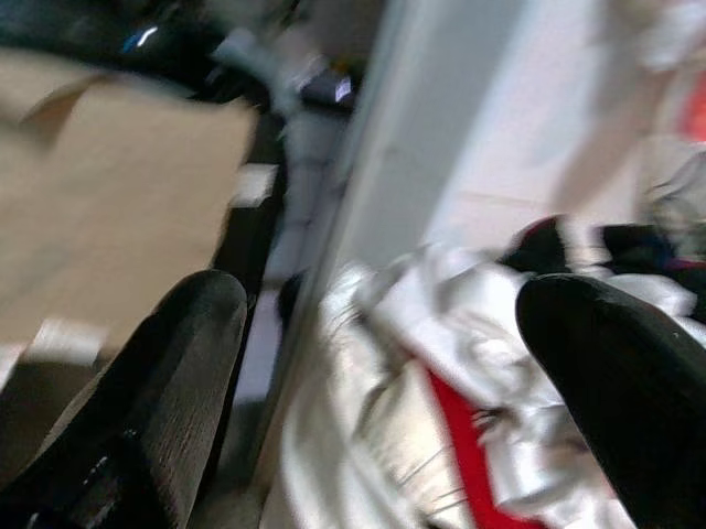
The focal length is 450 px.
What depth does the camera see the point at (413, 65) at, in m? Tell me briefly.
It's 0.435 m away.
Please give distance of the point at (413, 65) from the point at (423, 214). Report lengths in m. Tell me briefly.
~0.147 m
Determine whether the point at (447, 192) is located at a distance greater than 0.2 m from the camera. True or false?
True.
I need to know which is nearer the camera, the point at (206, 386) or the point at (511, 201). Tell me briefly.
Looks like the point at (206, 386).
how far is it the point at (447, 192) to the point at (206, 386)
Report lengths in m. Tell me briefly.
It comes to 0.355 m.
Distance of the point at (82, 126) relative to the point at (556, 175), in m? Tell me briefly.
It comes to 0.447 m.
